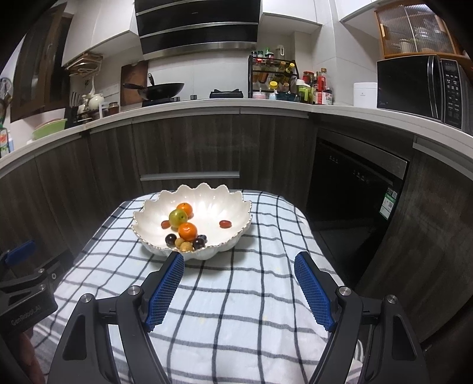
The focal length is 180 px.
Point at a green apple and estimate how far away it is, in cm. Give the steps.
Position in the image: (178, 216)
Opposite edges: (169, 222), (185, 212)
Size in pixels = √((185 - 169)² + (222 - 212)²) = 19 px
Actual size ≈ 4.6 cm
Distance from the camera = focal length · actual size / size in pixels = 180 · 4.6 / 19 = 43.6 cm
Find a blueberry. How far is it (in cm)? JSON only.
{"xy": [171, 237], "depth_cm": 37.7}
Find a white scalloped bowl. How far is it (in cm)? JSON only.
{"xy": [212, 206], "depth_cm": 51.1}
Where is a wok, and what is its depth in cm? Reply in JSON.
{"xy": [161, 91], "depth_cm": 89.4}
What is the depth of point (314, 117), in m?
0.81
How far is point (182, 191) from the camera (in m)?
0.52
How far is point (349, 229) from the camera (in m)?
0.60
